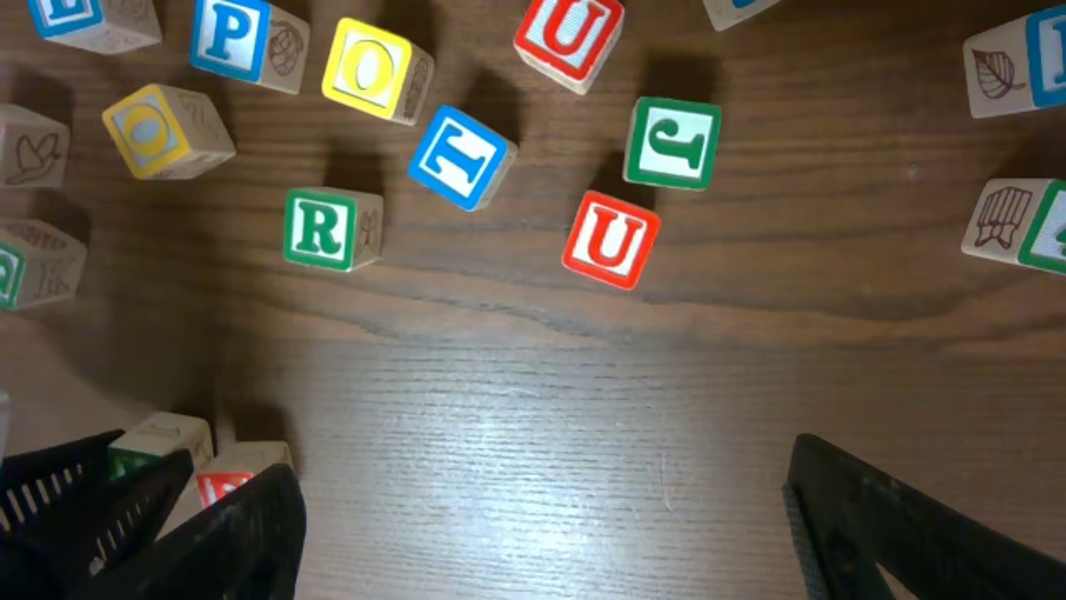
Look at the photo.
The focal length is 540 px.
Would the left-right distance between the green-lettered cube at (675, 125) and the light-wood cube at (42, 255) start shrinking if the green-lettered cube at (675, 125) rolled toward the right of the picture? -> No.
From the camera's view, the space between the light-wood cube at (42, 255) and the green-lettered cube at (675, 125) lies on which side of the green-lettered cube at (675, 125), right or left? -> Left.
